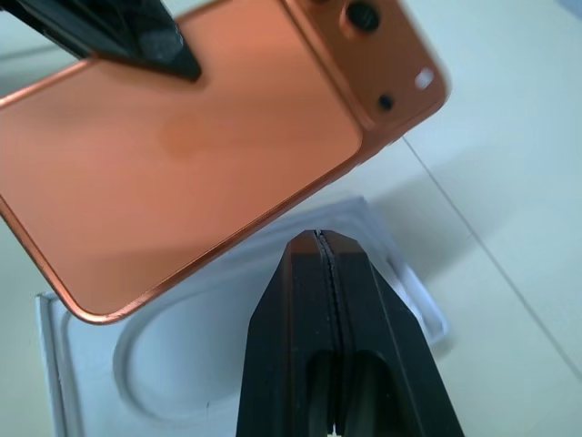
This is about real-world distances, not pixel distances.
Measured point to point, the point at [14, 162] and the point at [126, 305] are 5cm apart.
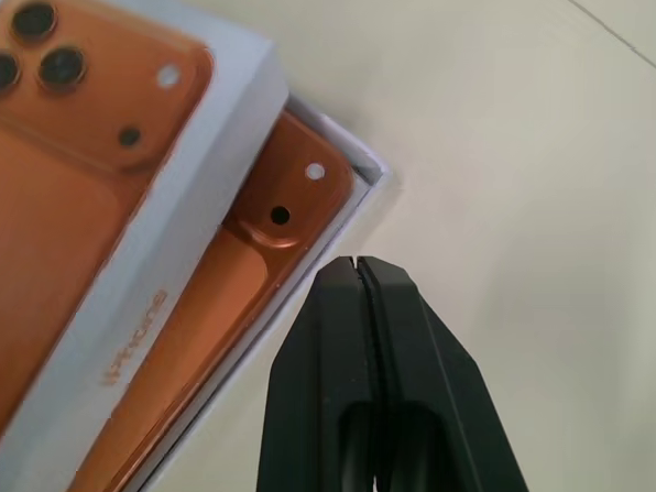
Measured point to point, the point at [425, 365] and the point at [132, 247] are 8cm apart.
